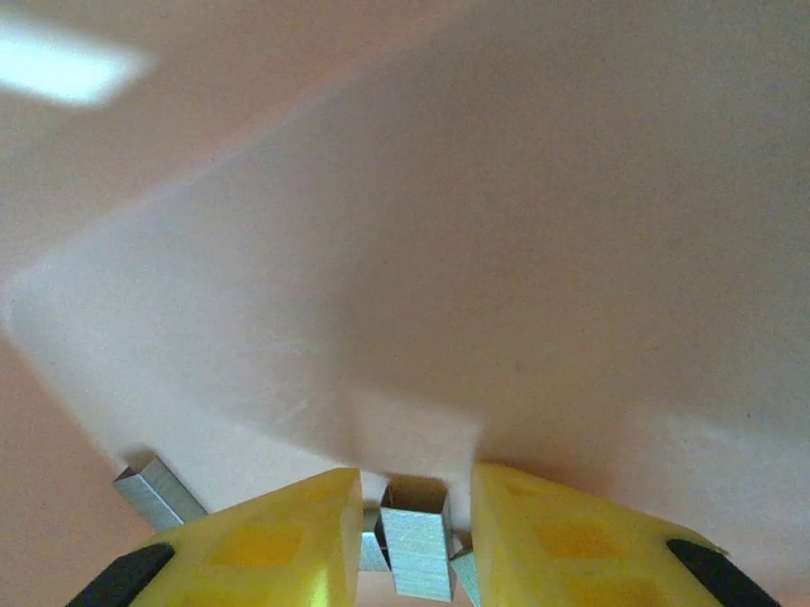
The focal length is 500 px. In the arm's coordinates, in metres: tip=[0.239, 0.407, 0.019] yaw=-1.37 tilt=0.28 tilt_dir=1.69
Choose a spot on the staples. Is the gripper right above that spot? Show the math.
Staples: pixel (418, 553)
Going straight down, the gripper lands at: (419, 481)
Error right in the image ≈ 0.000 m
Error up in the image ≈ -0.017 m
Image right, in the arm's axes = (cos(yaw), sin(yaw)) = (cos(-1.37), sin(-1.37)) = (0.199, -0.980)
Image up, in the arm's axes = (-sin(yaw), cos(yaw)) = (0.980, 0.199)
Move = error right × image right + error up × image up = 0.000 × (0.199, -0.980) + (-0.017) × (0.980, 0.199) = (-0.017, -0.003) m
Goal = tip + move = (0.239, 0.407) + (-0.017, -0.003) = (0.222, 0.404) m
Distance to move = √((-0.017)² + (-0.003)²) = 0.017 m
Lined up (within 0.02 m)? 0.017 < 0.02, so yes
